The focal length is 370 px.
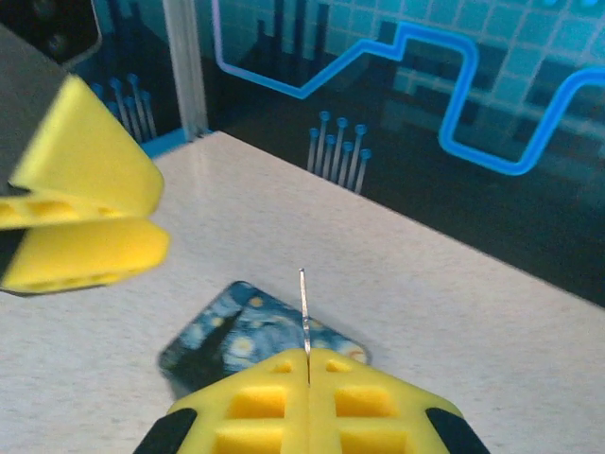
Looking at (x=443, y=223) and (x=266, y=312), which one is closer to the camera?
(x=266, y=312)

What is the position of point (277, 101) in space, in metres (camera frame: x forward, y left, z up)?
(0.709, 0.051, 0.248)

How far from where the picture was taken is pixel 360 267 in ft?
1.83

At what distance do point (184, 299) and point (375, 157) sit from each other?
0.39 meters

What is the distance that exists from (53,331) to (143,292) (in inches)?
4.26

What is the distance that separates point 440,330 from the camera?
1.581 feet

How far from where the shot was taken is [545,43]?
0.43 metres

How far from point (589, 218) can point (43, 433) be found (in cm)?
68.2

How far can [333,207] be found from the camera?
0.66m

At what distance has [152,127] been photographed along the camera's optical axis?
80.0 cm

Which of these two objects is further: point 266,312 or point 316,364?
point 266,312

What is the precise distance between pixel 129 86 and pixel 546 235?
77.2 centimetres

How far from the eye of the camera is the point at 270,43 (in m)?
0.65

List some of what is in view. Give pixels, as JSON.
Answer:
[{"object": "key", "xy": [303, 303]}]

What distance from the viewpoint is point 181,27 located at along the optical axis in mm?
727

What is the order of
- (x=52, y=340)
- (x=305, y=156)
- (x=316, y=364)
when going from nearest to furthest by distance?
(x=316, y=364)
(x=52, y=340)
(x=305, y=156)

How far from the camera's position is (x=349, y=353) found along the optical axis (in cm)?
36.6

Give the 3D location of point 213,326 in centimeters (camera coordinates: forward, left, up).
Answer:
(37.7, 9.2, -9.8)
